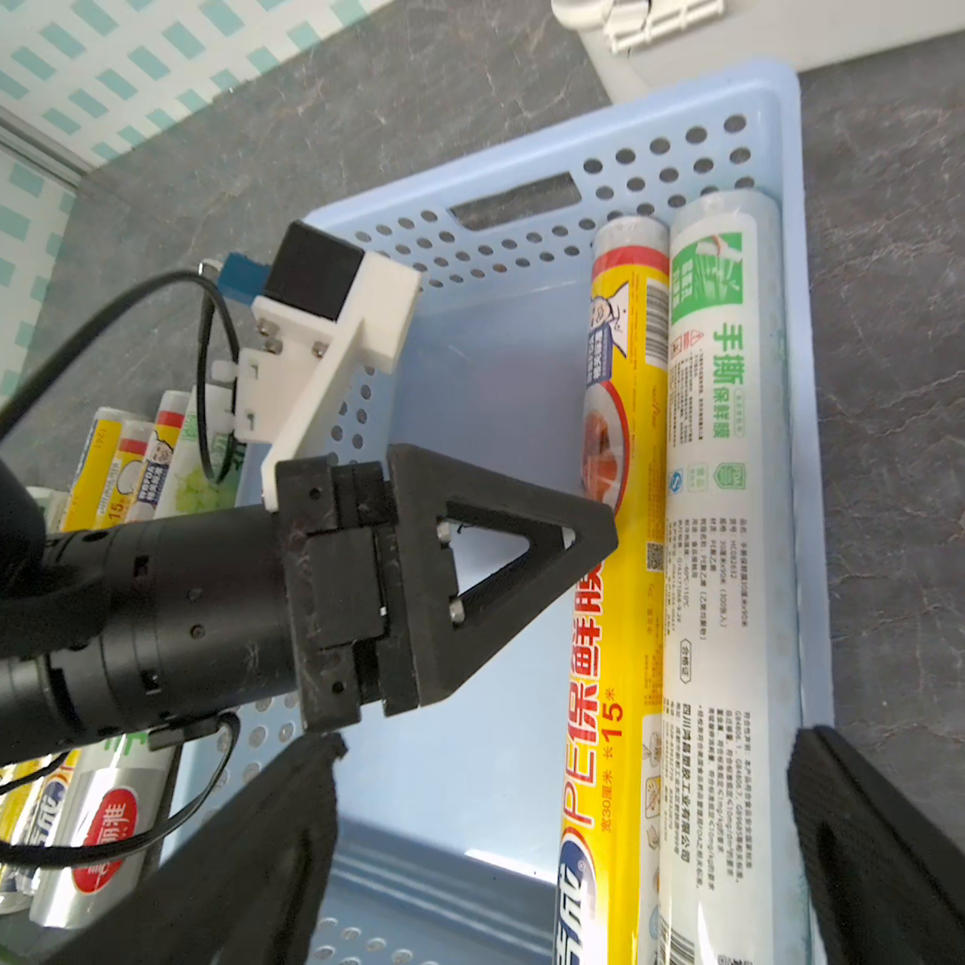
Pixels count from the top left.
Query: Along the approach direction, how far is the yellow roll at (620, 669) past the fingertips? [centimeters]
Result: about 9.2 centimeters
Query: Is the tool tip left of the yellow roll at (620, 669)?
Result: yes
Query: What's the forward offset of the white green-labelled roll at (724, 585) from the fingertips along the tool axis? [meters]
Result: about 0.090 meters
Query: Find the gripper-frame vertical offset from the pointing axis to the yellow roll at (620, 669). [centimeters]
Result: down 7.0 centimeters
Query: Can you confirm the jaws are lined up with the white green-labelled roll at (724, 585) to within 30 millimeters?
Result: no
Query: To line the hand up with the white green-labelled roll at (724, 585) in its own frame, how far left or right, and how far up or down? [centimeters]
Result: right 5.7 centimeters / down 3.1 centimeters
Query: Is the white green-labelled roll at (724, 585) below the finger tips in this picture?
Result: no
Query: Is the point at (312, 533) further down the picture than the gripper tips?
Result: no
